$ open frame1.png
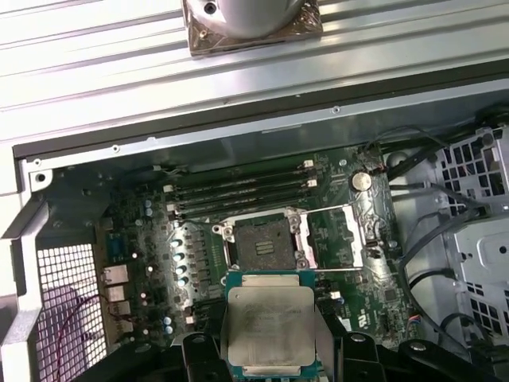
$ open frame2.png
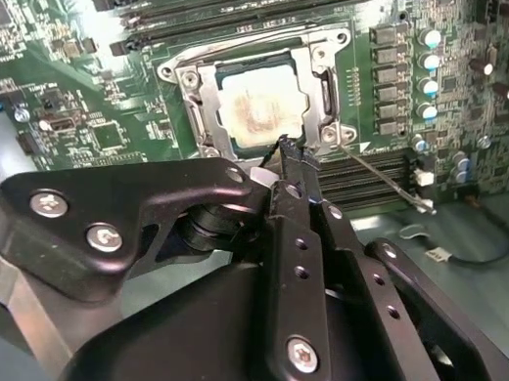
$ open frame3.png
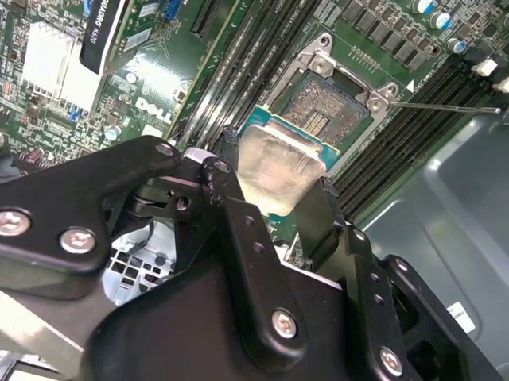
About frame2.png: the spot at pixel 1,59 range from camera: 204 millimetres
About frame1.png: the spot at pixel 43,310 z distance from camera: 223 millimetres
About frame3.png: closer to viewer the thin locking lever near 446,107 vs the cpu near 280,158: The cpu
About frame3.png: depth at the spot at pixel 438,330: 90 millimetres
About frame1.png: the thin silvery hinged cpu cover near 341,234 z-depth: 334 millimetres
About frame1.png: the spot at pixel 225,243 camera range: 331 millimetres
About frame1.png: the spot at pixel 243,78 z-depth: 371 millimetres
